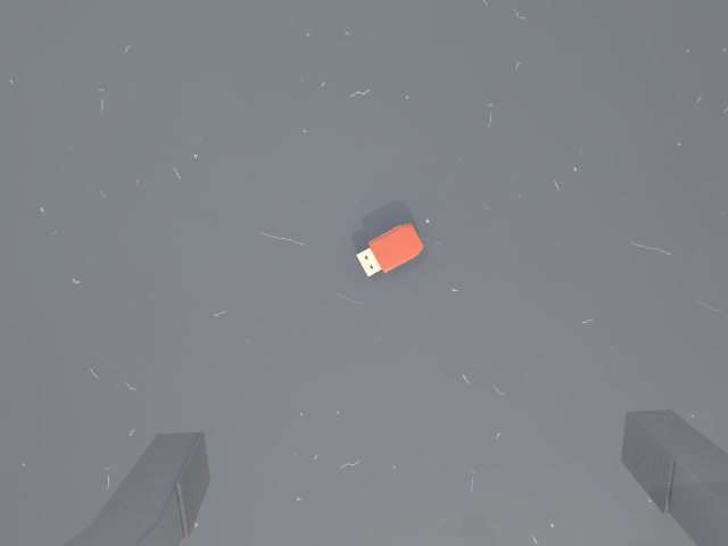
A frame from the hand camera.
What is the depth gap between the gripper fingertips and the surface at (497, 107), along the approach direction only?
21.8 cm.
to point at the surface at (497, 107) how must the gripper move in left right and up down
That's 7.2 cm to the right and 7.7 cm up.
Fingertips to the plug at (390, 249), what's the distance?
The gap is 19.3 cm.
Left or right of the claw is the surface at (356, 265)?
Left, no doubt.
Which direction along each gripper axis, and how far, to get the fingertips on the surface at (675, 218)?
18.0 cm to the right, 1.4 cm up and 20.8 cm forward from the fingertips.
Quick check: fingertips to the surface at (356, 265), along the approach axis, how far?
20.0 cm forward.
